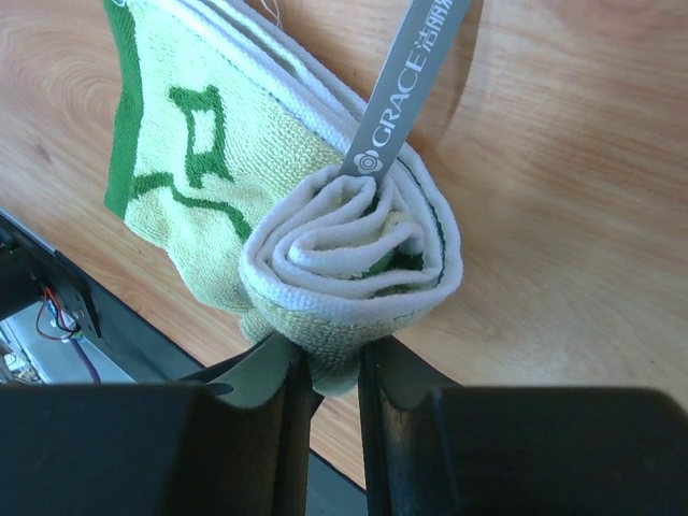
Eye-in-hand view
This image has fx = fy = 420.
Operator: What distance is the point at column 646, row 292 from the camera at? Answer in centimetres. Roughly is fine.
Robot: 10cm
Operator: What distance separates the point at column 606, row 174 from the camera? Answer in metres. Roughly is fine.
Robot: 0.10m
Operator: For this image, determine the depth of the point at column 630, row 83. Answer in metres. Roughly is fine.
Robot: 0.08m
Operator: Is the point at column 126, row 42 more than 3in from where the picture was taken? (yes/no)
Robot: yes
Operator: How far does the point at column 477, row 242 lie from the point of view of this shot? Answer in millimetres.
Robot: 124mm
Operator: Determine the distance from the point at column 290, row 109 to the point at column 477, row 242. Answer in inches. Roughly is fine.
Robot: 3in
